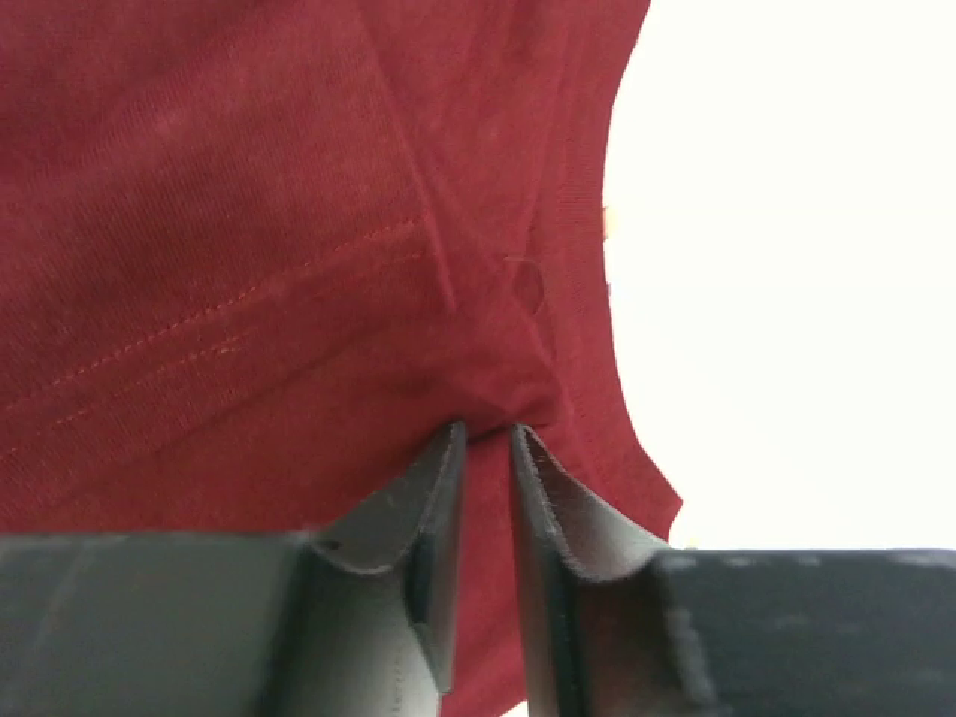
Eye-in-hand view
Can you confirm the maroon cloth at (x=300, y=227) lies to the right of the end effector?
No.
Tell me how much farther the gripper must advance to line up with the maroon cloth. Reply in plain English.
About 0.5 inches, forward only.
